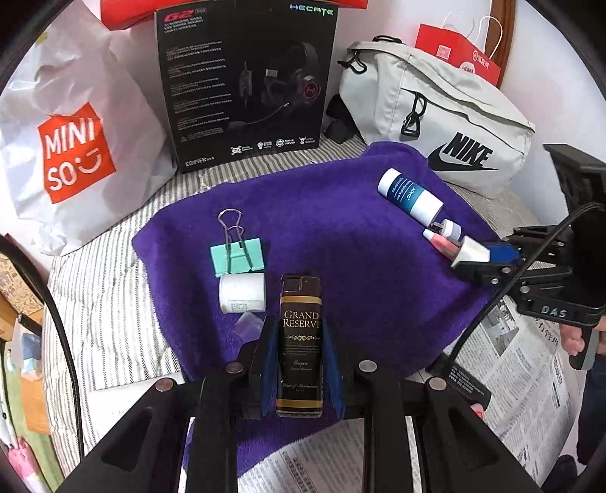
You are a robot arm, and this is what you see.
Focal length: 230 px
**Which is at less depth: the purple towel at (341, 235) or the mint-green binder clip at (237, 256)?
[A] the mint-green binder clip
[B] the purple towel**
[A]

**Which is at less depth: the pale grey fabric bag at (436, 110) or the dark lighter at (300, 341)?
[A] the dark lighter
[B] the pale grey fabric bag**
[A]

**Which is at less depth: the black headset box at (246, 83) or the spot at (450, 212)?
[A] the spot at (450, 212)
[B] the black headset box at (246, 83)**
[B]

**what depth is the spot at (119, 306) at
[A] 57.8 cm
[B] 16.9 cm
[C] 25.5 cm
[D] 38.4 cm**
[B]

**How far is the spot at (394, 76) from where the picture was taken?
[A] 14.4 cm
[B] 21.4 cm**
[B]

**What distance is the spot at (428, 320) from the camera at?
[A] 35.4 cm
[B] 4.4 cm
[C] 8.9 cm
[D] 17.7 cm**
[D]

